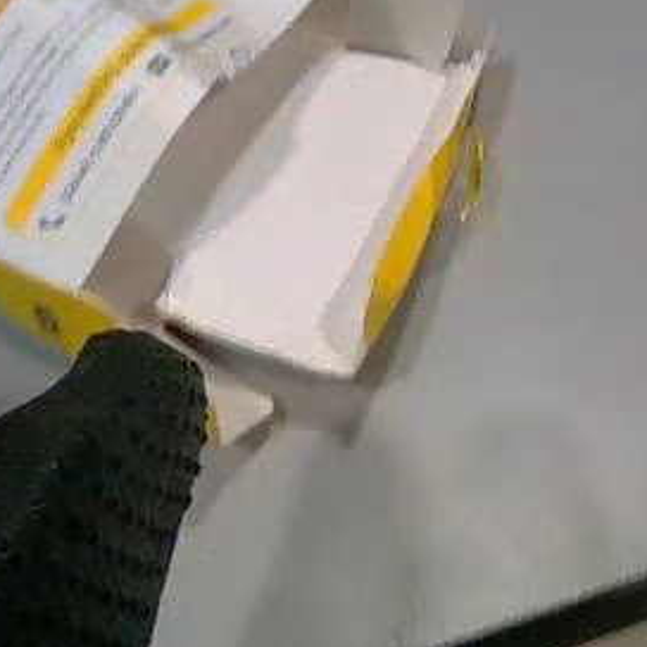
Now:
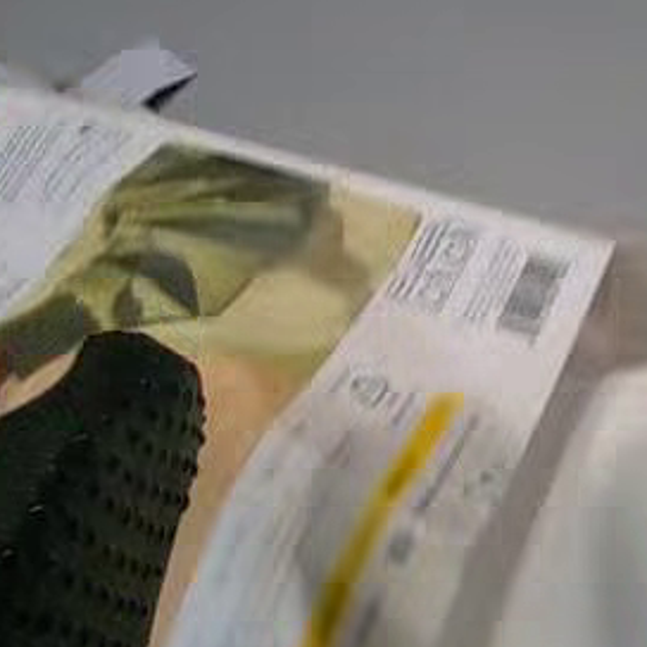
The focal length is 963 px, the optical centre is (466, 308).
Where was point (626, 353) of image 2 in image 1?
[359, 41]
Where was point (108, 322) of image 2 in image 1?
out of view
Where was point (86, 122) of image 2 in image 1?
out of view
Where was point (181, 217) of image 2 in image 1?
out of view
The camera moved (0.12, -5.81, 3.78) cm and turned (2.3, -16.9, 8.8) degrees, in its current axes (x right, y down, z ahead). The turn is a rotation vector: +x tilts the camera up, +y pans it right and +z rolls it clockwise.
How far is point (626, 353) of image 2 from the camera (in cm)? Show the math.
Match in image 1: (359, 41)
Lens distortion: small
Corrected for the turn = (359, 41) rotated by (-2.3, 16.9, -8.8) degrees = (607, 79)
Parallax in y = 79 - 353 = -274 px
Pixels from centre = 79 - 308 = -229 px
Depth = (focal length · move down - pixels from centre · move ahead) / parallax = (963 · (-5.81) - (-229) · 3.78) / (-274) = (-5595.03 - (-865.62)) / (-274) = -4729.41 / (-274) = 17.3 cm
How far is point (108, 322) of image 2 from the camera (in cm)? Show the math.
Match in image 1: out of view, so can't triangulate
Estimated depth ≈ 14.9 cm
